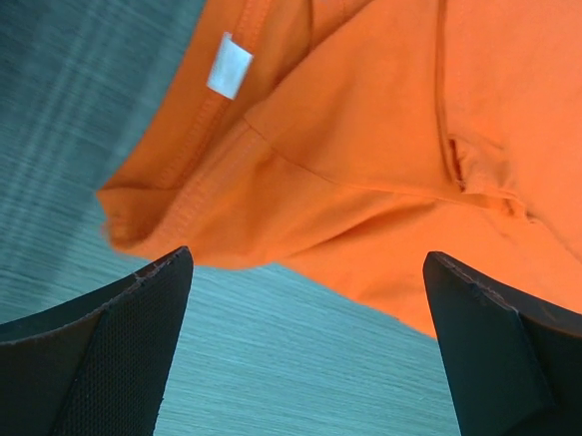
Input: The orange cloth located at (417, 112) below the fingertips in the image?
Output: no
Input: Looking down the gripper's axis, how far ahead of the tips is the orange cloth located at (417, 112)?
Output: 12.1 centimetres
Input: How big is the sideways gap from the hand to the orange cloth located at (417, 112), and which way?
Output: 6.5 centimetres right
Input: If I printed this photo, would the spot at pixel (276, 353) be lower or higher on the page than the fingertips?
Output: lower
